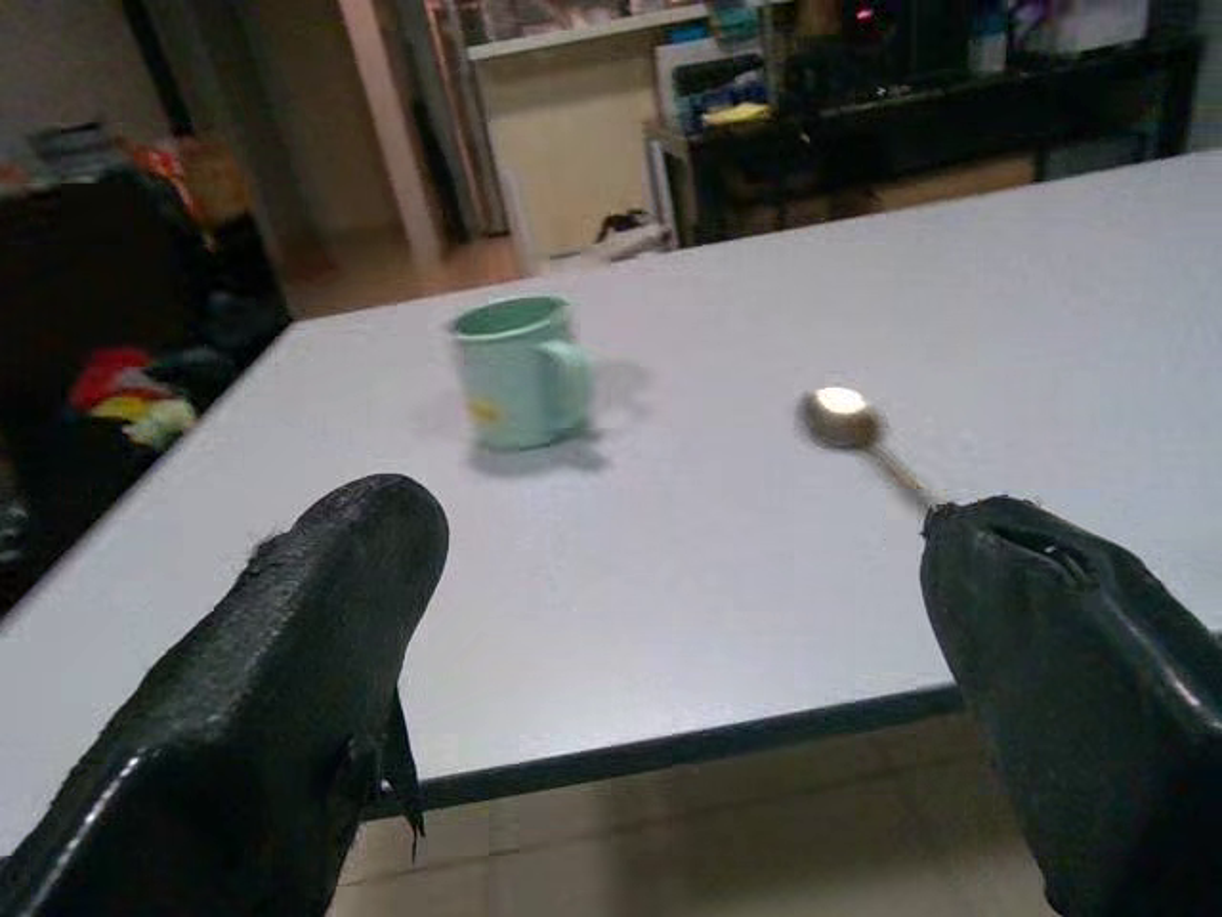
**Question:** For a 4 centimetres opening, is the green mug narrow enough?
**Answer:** Nope

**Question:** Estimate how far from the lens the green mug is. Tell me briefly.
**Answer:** Looks like 43.0 centimetres.

